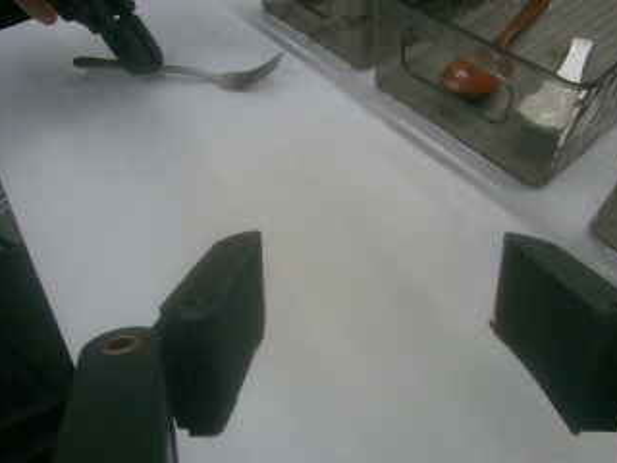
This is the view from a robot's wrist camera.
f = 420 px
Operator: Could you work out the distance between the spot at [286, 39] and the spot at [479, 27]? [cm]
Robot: 16.7
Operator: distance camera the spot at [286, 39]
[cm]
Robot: 37.3
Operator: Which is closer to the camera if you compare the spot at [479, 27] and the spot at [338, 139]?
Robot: spot at [338, 139]
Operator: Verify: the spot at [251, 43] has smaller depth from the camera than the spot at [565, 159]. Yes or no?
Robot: No.
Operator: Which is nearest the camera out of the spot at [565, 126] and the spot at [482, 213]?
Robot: spot at [565, 126]
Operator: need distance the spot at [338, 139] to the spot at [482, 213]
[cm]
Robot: 11.2
